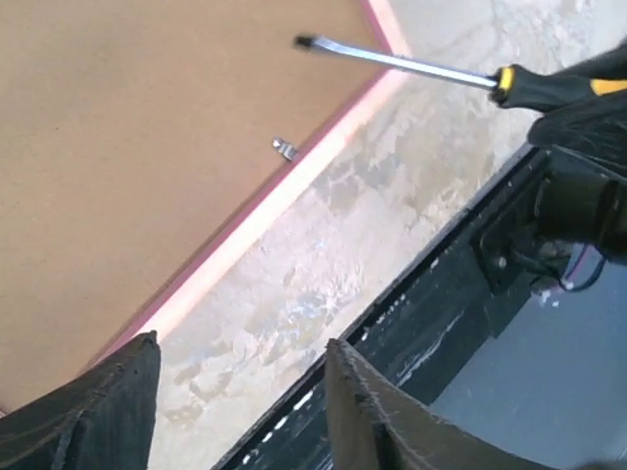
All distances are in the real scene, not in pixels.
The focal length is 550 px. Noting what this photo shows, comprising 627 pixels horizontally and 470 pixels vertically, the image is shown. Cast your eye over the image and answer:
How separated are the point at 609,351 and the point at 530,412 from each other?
6.87 inches

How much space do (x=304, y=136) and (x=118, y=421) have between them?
259mm

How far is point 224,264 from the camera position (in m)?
0.305

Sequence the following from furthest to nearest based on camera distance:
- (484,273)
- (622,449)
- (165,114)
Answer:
(622,449), (484,273), (165,114)

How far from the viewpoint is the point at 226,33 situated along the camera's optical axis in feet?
0.980

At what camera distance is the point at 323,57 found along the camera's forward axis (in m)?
0.338

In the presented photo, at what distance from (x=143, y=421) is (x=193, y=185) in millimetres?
197

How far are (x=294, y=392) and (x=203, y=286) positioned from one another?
0.411ft

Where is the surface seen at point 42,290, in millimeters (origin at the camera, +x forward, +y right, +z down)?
(257, -134, 27)

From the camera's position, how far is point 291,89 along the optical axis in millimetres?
328

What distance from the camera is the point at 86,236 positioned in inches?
10.55

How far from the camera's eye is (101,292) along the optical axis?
27.5 cm

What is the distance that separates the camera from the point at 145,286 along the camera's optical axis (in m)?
0.290

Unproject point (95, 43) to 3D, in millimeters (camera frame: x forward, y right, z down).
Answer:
(257, -105, -92)

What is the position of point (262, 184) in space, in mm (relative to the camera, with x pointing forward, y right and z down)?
(323, -31, -30)

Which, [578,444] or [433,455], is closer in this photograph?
[433,455]

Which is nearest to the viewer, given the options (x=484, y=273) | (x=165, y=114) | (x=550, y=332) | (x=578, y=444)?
(x=165, y=114)

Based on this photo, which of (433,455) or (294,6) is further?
(294,6)

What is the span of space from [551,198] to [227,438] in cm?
35.3

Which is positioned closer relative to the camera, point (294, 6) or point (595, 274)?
point (294, 6)

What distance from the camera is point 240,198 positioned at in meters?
0.316

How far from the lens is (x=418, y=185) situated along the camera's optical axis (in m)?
0.424

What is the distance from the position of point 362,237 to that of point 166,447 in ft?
0.634
